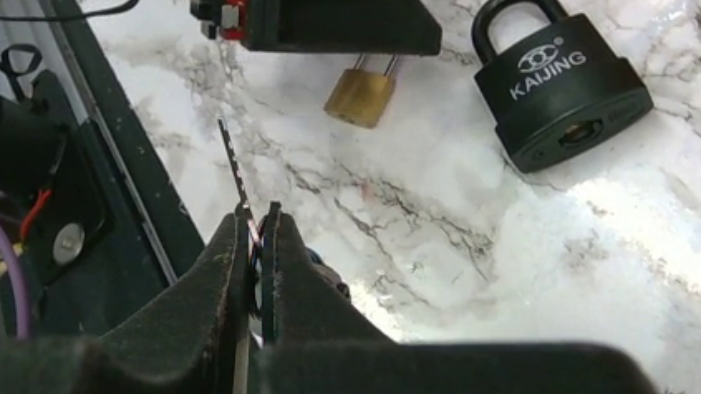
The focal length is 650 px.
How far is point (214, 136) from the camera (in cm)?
40.4
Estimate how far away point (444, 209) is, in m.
0.29
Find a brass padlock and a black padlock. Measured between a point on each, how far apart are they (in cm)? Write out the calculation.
Brass padlock: pixel (362, 93), depth ≈ 33.6 cm
Black padlock: pixel (557, 88), depth ≈ 25.5 cm
Gap in the image plane ≈ 6.8 cm
Depth gap = 33.6 - 25.5 = 8.1 cm
Distance = √(gap in the image plane² + depth gap²) = √(6.8² + 8.1²) = 10.6 cm
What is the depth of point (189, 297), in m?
0.10
